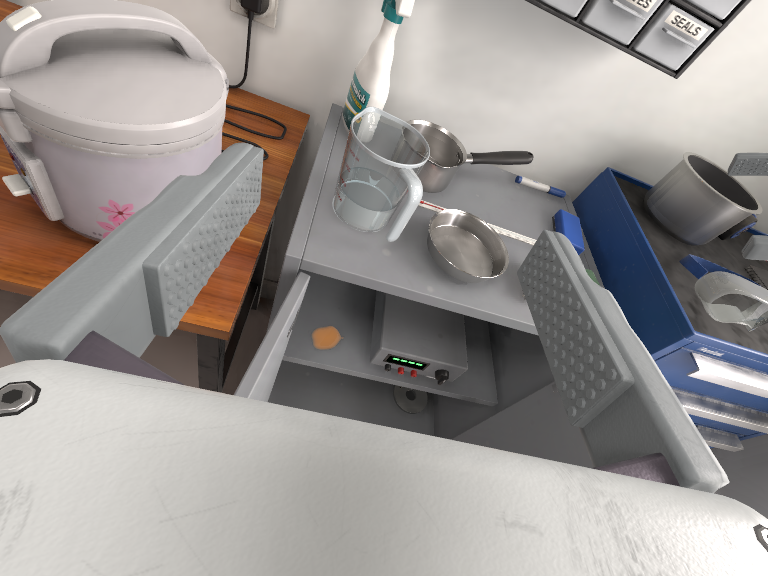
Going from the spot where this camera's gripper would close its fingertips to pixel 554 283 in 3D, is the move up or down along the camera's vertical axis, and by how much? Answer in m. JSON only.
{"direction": "down", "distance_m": 0.025}

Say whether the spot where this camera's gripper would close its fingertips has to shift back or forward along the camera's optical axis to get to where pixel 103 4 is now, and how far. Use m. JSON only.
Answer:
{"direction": "forward", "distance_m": 0.233}

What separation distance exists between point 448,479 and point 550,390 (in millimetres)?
834

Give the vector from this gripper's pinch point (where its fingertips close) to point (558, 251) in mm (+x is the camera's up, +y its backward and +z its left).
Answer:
(-14, 12, -54)

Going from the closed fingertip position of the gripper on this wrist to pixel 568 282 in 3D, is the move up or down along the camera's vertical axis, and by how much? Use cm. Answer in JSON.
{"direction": "down", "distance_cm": 2.5}

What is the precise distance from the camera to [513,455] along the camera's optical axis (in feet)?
0.173

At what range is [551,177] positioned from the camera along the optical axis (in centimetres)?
94.6

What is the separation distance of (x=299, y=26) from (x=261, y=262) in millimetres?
632

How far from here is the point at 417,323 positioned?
911 millimetres

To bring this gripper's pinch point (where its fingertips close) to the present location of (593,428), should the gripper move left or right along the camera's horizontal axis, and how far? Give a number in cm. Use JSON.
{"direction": "right", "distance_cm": 4.8}

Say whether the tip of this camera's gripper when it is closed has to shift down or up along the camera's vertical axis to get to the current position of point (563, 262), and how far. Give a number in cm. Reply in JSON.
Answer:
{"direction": "down", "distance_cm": 1.8}

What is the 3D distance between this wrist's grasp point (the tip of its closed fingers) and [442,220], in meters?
0.547

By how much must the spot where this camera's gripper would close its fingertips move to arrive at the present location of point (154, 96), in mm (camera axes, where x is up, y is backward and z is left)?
(172, -252, 245)

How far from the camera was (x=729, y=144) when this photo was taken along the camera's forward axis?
0.851 metres

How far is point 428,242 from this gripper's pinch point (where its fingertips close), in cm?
49.2

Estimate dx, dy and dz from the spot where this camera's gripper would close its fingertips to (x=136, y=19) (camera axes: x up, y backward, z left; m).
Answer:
(0.248, -0.245, 0.260)

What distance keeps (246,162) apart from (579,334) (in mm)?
112

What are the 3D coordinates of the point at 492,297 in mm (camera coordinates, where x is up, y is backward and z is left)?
(-16, -638, -182)

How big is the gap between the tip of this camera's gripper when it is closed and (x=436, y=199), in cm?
62.7

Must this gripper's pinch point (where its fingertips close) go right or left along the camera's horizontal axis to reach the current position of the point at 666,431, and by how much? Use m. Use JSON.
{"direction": "right", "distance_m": 0.052}
